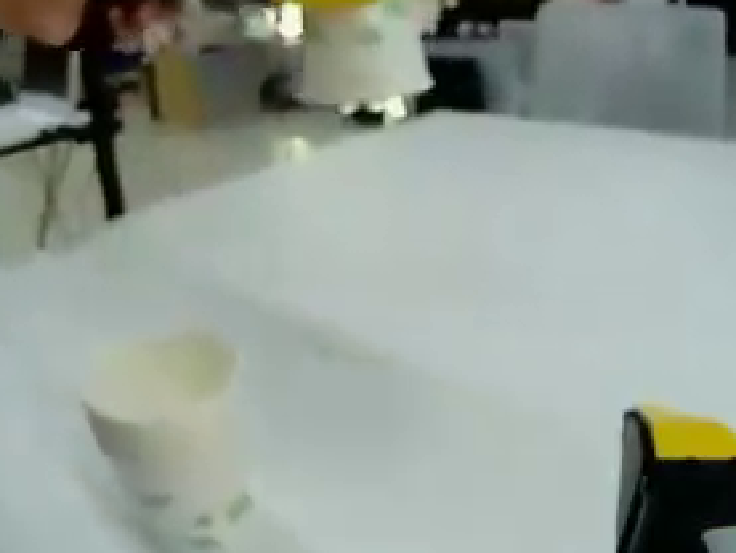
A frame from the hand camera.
Q1. Of the point at <490, 251> and the point at <641, 41>, which lies nearer to the camera?
A1. the point at <490, 251>

Q2. Is the point at <224, 57> less than 100 inches out from the lens?
A2. no

Q3. Distance of the point at <346, 49> from the lens, in inches?
A3. 10.3 inches

Q4. How far is the point at <721, 442> from me, looking through this camera, in inches?
A4. 3.5 inches

Q5. What is the true 3D distance from the point at <346, 49> to the point at <224, 57>, in inches?
A5. 211.0 inches

Q6. Is the point at <450, 214> more remote from the camera than the point at <65, 269>?
A6. yes

Q7. Please compute the straight-line distance between the point at <641, 41> and the point at <490, 251>. Give it in inches.
A7. 29.9 inches

Q8. Measure how far the point at <65, 269> and the point at <450, 214> are from each other. Give it in inches.
A8. 18.4 inches

